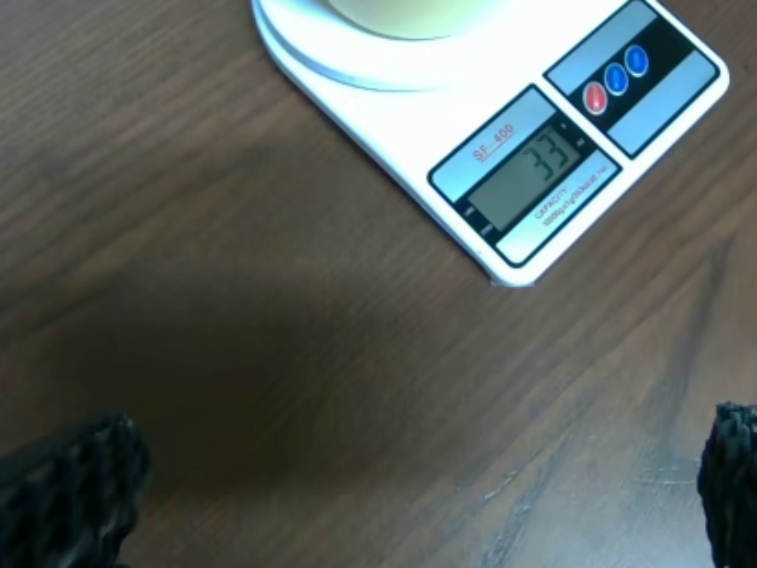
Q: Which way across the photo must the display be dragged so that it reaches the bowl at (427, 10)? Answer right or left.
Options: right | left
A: left
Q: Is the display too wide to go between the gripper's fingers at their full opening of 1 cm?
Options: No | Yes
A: Yes
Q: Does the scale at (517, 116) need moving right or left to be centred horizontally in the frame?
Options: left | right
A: left
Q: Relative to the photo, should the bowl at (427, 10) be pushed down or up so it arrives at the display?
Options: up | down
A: down
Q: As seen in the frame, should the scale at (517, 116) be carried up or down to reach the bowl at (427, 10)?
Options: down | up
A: up
